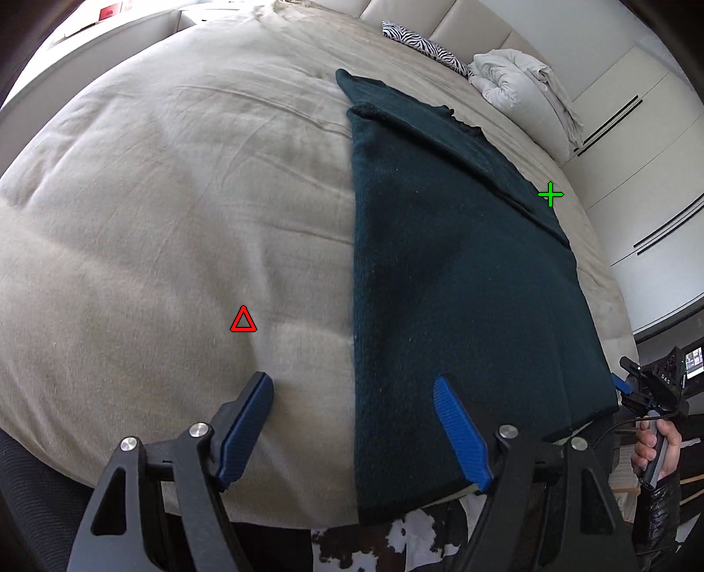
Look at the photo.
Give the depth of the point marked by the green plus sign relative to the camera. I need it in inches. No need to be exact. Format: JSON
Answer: {"answer_in": 22}
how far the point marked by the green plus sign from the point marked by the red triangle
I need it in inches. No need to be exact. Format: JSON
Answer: {"answer_in": 31}
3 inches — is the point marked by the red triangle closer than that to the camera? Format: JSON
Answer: {"answer": false}
